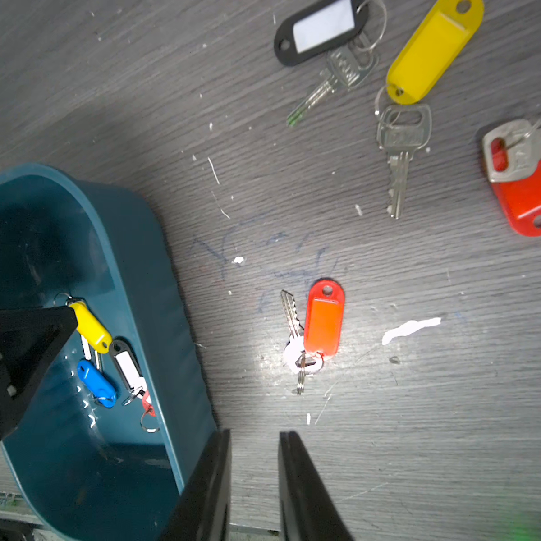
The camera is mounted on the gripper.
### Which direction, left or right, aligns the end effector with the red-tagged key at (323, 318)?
From what I can see, right.

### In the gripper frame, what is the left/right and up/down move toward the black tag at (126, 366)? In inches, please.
To line the gripper up with the black tag at (126, 366) in its own frame, it should move 4.6 in left and 3.5 in down.

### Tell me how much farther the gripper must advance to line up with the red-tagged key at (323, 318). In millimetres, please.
It's 96 mm.

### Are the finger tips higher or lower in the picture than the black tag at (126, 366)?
In the picture, the finger tips appear lower than the black tag at (126, 366).

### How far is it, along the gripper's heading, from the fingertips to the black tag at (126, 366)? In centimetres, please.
It's 12.9 cm.

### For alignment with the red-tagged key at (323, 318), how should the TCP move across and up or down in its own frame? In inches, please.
The in-plane displacement from the gripper axis to the red-tagged key at (323, 318) amounts to 1.4 in right and 0.9 in down.

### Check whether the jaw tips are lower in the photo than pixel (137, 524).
No.

